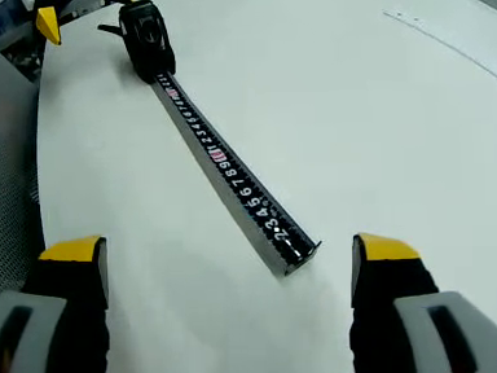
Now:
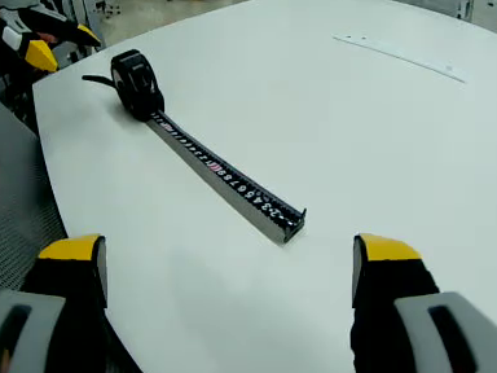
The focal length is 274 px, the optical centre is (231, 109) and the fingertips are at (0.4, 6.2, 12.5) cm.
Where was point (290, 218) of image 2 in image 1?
[299, 246]
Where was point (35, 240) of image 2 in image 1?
[12, 203]
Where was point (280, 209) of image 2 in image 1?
[288, 230]
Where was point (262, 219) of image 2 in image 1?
[261, 241]
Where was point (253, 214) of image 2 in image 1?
[252, 230]
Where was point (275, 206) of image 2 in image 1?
[282, 225]
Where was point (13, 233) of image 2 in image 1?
out of view
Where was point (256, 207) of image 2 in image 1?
[258, 223]
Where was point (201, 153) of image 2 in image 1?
[205, 133]
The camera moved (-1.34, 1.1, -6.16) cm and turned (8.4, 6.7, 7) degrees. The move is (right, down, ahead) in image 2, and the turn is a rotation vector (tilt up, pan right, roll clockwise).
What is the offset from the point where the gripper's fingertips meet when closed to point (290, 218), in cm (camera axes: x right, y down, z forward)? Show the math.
Match in image 1: (299, 246)
Lens distortion: large, but it has little effect on this depth
With the camera's turn undone = (299, 246) rotated by (-8.4, -6.7, -7) degrees = (290, 288)
Shift in y = 288 - 218 = 70 px
Pixels from centre = 288 - 109 = 179 px
Depth = (focal length × move down - pixels from centre × move ahead) / shift = (274 × 1.1 - 179 × (-6.16)) / 70 = (301.4 - (-1102.64)) / 70 = 1404.04 / 70 = 20.1 cm
Right of the camera ≈ 4.6 cm
Down from the camera ≈ 8.5 cm
From the fingertips = (right, down, depth) - fingertips = (4.6, 8.5, 20.1) - (0.4, 6.2, 12.5) = (4.2, 2.3, 7.6) cm
Is that point where the fingertips would close? no
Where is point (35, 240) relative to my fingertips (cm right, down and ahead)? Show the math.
Match in image 1: (12, 203)
Lens distortion: too large to triangulate
Depth by eye ≈ 19.7 cm
Right of the camera ≈ -19.4 cm
Down from the camera ≈ 12.9 cm
From the fingertips = (right, down, depth) - fingertips = (-19.4, 12.9, 19.7) - (0.4, 6.2, 12.5) = (-19.8, 6.7, 7.2) cm
Is that point where the fingertips would close? no
